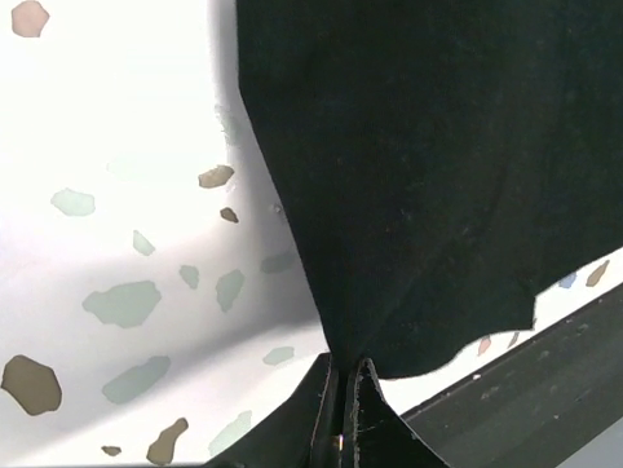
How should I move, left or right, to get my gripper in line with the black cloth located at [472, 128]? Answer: right
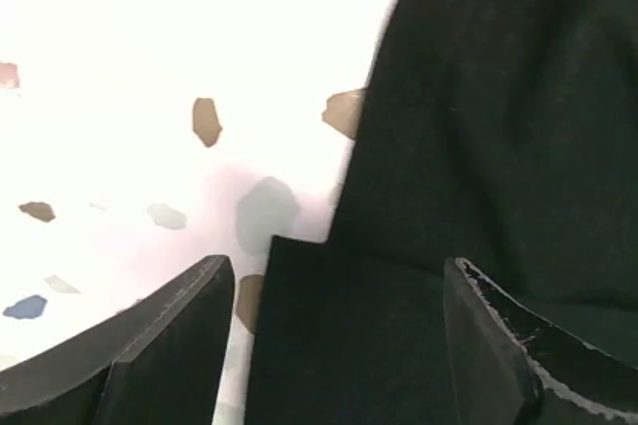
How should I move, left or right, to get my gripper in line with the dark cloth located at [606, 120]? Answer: right
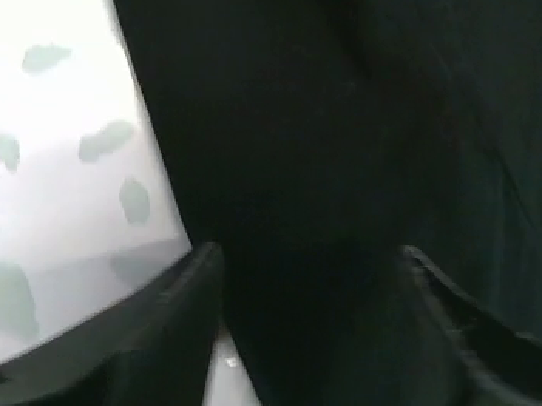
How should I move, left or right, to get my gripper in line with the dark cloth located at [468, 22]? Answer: right
